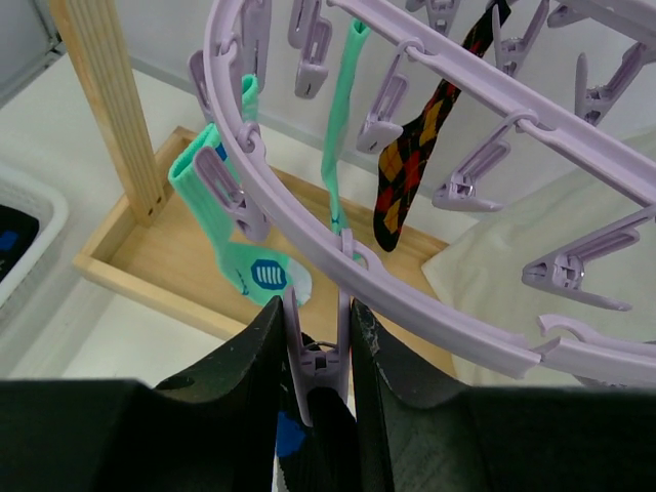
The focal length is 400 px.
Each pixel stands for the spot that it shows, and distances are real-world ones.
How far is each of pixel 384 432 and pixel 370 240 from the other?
1.756 feet

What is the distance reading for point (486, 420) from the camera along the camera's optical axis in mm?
35

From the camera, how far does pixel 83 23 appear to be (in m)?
0.287

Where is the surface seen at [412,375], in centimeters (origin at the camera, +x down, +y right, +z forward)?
(2.5, 1.7, 8.0)

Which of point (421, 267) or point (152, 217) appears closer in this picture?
point (152, 217)

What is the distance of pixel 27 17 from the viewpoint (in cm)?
63.4

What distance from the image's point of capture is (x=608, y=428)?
0.106 ft

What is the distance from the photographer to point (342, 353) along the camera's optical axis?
0.142 meters

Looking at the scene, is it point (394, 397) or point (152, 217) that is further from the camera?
point (152, 217)

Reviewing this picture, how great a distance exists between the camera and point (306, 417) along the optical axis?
0.470ft

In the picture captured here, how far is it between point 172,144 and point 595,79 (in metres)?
0.533

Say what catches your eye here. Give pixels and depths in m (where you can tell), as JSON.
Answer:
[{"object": "ring", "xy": [439, 314]}, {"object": "argyle sock", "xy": [410, 163]}, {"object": "lavender clip", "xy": [318, 354], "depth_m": 0.142}]

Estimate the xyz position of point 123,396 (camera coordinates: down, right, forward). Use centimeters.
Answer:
(1.2, -1.7, 3.4)

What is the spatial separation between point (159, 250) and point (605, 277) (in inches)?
19.60

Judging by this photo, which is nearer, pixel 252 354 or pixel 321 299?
pixel 252 354

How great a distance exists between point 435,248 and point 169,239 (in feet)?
1.201

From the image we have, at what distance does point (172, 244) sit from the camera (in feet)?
1.761

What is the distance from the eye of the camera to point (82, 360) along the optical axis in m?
0.457
